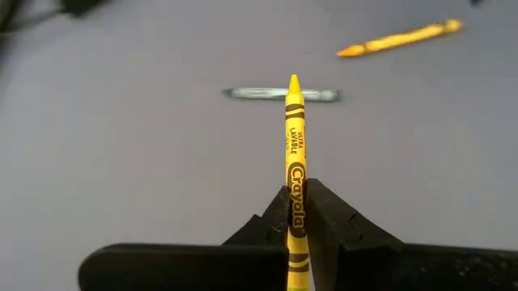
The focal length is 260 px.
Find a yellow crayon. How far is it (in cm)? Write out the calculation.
Position in the image: (435, 29)
Edge pixels: (337, 55), (461, 23)
Size in the image = √((461 − 337)² + (55 − 23)²) = 128 px
Actual size ≈ 9.7 cm
Distance = focal length × actual size / size in the image = 260 × 9.7 / 128 = 19.7 cm
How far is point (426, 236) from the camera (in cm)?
16.3
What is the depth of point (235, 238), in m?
0.061
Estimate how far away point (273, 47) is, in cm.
22.5
